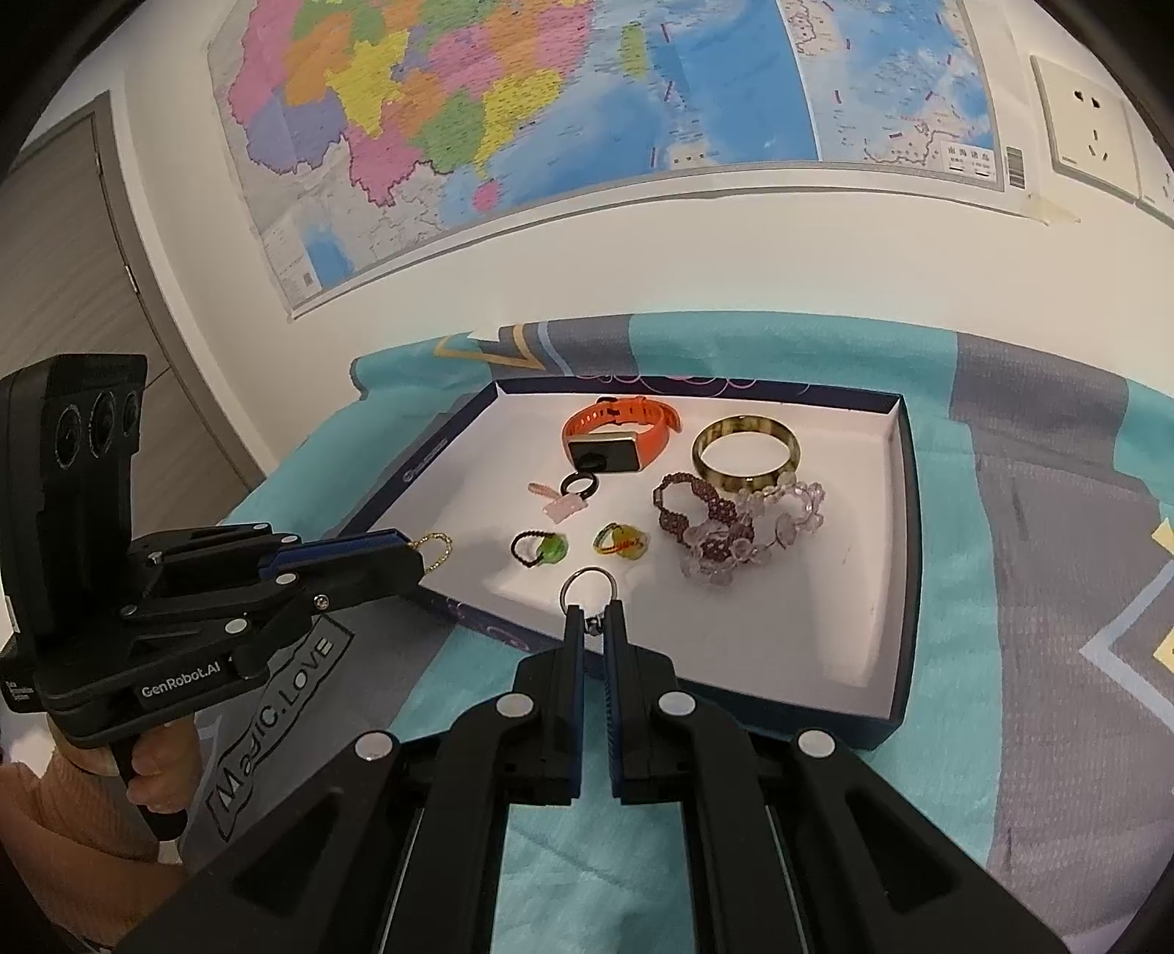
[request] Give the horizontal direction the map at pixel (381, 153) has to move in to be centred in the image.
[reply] right
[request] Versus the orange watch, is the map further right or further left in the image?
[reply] left
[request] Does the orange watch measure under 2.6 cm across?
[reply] no
